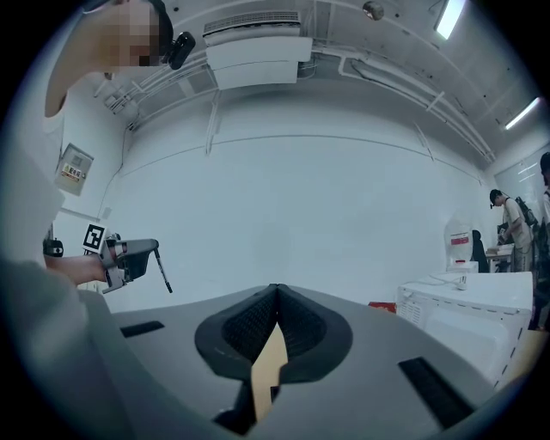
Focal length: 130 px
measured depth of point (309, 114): 1.101m
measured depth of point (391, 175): 0.908m
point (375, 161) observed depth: 0.945m
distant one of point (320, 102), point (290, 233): Point (320, 102)
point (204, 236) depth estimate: 0.874m
